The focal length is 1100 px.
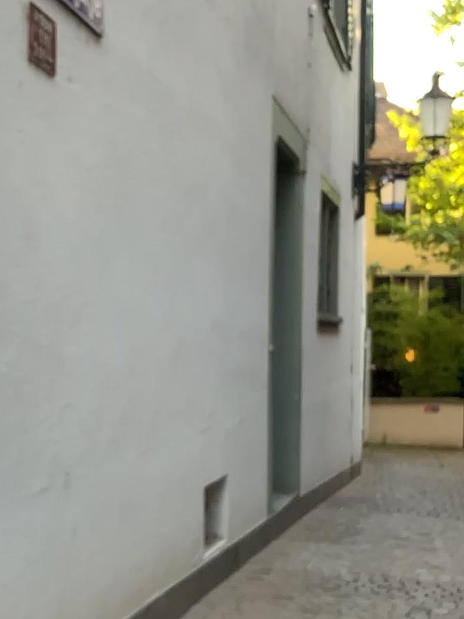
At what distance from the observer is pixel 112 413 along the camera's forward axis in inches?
165

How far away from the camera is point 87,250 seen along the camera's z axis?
154 inches

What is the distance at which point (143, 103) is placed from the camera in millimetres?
4604

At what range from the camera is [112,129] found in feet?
13.8

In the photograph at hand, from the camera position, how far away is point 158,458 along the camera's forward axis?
4852mm

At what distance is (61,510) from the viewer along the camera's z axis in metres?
3.65

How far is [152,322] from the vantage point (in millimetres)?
4765
